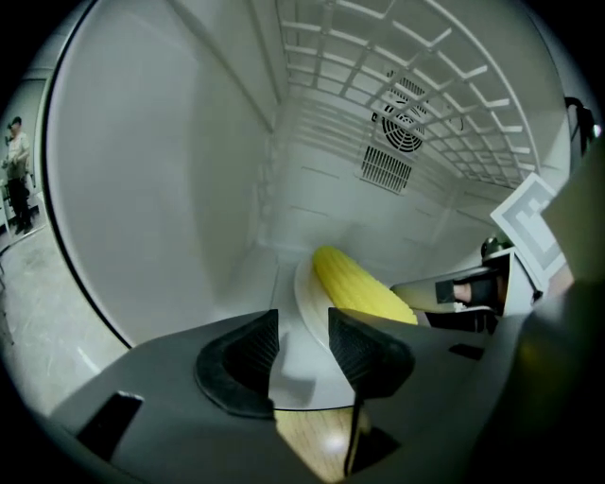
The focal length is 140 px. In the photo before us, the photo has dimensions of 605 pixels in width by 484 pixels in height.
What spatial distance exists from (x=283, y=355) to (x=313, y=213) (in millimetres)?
183

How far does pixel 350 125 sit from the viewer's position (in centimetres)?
15.9

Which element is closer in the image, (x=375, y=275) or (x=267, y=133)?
(x=267, y=133)

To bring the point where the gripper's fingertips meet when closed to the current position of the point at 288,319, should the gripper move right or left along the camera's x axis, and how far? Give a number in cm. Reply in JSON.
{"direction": "left", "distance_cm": 2.2}

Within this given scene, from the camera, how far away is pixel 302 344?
113 millimetres

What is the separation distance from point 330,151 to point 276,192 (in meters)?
0.095

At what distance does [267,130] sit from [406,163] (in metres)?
0.205

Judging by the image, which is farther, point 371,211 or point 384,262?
point 384,262

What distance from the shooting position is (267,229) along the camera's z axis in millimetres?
222

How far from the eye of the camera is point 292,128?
0.525 feet

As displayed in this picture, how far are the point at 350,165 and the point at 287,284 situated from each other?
0.602ft

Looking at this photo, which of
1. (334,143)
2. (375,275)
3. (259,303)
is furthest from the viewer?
(375,275)

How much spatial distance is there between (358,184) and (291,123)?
12.7 centimetres

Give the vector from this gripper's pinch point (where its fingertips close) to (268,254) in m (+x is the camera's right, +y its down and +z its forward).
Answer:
(-0.059, -0.034, 0.103)

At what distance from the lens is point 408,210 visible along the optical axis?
211 millimetres

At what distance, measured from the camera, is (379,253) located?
0.244 meters

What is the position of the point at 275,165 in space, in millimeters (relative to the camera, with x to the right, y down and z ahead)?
(-37, -105, 182)

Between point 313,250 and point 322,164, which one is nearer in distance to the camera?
point 322,164

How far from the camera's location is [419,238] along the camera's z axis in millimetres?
230

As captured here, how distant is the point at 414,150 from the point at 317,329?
279 mm

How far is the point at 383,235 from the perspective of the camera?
0.231 meters

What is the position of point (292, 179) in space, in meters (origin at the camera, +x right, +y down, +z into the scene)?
(-0.014, -0.089, 0.193)

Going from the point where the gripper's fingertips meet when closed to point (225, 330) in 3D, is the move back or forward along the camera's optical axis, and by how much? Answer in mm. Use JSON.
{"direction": "back", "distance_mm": 53}

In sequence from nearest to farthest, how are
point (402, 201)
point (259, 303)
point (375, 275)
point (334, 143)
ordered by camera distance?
1. point (259, 303)
2. point (334, 143)
3. point (402, 201)
4. point (375, 275)

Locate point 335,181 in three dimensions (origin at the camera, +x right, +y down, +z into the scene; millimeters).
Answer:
(47, -87, 195)

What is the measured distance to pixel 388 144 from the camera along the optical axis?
0.165m

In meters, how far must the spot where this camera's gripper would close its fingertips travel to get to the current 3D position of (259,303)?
0.061
